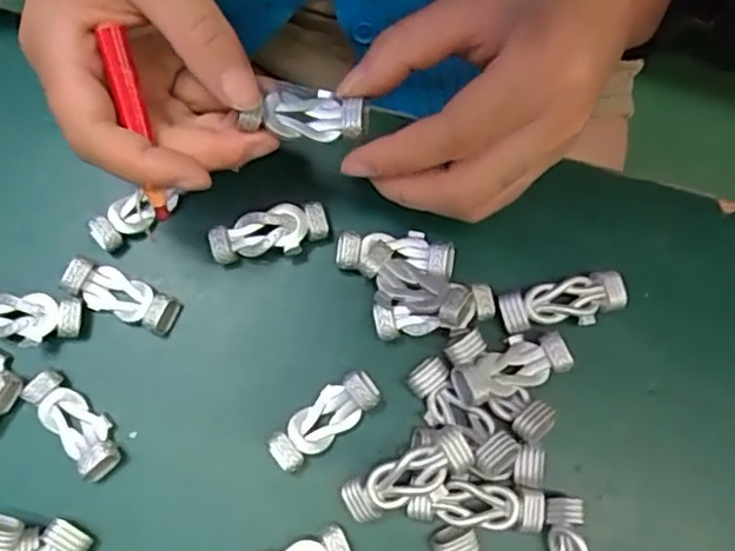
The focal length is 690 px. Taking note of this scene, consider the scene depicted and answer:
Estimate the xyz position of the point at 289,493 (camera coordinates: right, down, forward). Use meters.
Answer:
(-0.028, 0.077, 0.243)

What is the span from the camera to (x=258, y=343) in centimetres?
25.4

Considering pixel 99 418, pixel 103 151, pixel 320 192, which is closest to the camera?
pixel 103 151

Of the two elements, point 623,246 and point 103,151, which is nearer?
point 103,151

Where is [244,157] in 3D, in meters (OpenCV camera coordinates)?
(-0.040, -0.039, 0.225)

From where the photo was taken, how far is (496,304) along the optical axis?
9.85 inches

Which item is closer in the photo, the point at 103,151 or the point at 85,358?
the point at 103,151

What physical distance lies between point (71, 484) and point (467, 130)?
18.0 cm

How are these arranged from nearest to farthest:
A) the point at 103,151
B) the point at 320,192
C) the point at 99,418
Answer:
the point at 103,151 → the point at 99,418 → the point at 320,192

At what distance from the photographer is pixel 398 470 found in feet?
0.751

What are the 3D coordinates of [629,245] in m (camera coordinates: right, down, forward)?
(0.100, -0.011, 0.262)

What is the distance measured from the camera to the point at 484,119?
0.662ft

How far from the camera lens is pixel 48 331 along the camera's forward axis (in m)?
0.244

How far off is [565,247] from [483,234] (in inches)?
1.24

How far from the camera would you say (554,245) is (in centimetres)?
26.1

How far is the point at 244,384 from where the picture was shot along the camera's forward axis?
250 mm

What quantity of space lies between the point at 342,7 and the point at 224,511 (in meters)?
0.237

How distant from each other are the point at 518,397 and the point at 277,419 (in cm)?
8.6

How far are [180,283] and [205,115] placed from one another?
0.206 ft

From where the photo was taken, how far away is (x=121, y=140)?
0.207 m

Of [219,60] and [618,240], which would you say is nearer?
[219,60]

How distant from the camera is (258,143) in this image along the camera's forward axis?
8.80 inches

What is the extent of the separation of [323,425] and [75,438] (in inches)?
3.40
